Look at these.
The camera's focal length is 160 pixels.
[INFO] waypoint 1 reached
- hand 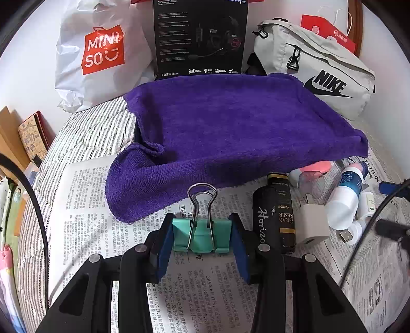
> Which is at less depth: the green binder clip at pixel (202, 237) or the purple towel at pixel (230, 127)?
green binder clip
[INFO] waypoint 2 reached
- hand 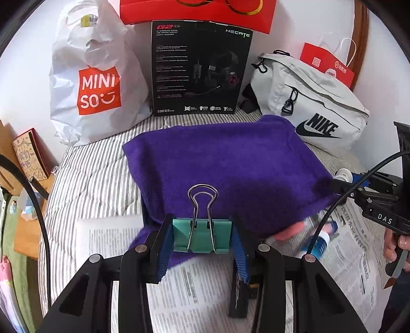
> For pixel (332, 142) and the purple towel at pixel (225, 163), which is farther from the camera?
pixel (332, 142)
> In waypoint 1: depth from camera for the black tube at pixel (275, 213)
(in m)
0.116
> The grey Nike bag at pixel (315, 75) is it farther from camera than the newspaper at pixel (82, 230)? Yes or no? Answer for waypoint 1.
Yes.
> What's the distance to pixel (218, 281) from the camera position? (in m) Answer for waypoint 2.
0.154
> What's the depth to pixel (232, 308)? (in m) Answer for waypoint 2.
0.121
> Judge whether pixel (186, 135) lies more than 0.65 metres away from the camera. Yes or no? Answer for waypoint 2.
No.
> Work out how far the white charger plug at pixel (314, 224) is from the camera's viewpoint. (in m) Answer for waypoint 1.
0.095
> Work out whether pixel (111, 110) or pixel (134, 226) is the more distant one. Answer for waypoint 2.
pixel (111, 110)
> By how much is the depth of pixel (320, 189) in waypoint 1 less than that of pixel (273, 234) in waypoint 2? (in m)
0.042
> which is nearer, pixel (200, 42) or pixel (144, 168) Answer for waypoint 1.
pixel (144, 168)
